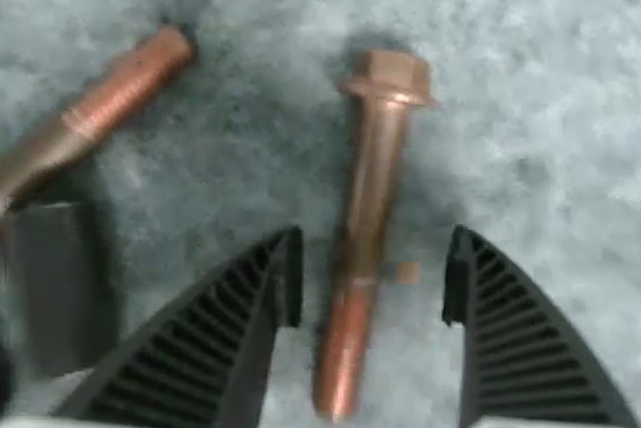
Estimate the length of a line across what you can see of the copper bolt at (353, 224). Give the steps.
Physical size ≈ 6.9 cm
Edge pixels: (314, 382), (398, 50)
Apparent size = √((398 - 314)² + (382 - 50)²) = 342 px
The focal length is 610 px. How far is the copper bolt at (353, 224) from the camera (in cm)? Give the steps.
Distance = focal length · physical size / apparent size = 610 · 6.9 / 342 = 12.3 cm
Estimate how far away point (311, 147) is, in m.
0.128
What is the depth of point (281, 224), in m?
0.127
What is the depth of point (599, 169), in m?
0.123
